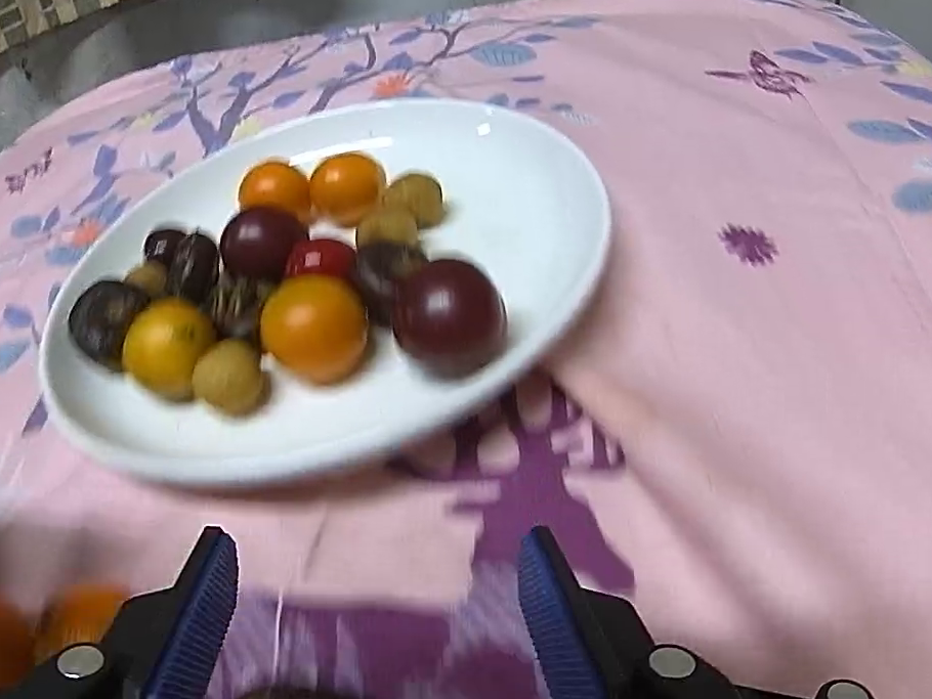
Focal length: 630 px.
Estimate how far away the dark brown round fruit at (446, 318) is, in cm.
20.4
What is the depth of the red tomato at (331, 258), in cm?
25.8
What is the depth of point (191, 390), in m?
0.237
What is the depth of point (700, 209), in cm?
25.6
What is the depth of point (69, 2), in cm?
77.1
